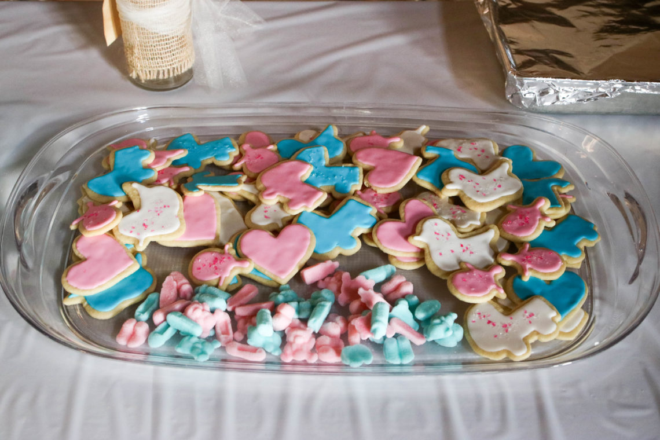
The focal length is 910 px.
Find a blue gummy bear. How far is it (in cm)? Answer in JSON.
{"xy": [197, 348], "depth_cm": 72.0}
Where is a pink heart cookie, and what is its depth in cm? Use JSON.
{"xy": [278, 250], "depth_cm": 78.0}
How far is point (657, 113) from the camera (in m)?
0.970
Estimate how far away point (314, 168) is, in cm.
84.8
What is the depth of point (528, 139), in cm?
91.5
